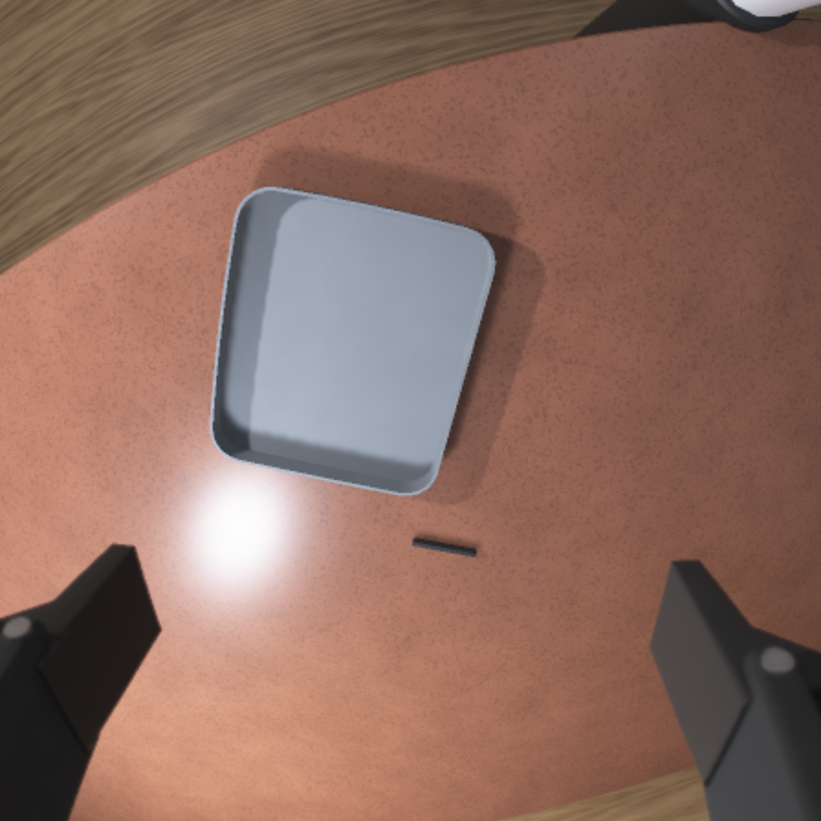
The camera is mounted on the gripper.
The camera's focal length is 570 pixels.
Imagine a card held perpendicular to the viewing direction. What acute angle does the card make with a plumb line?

67°

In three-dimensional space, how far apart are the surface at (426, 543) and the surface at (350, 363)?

16.6 cm

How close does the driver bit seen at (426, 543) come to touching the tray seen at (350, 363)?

5.3 cm

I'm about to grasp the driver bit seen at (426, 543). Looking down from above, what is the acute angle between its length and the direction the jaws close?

14°

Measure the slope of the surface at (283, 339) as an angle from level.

0°

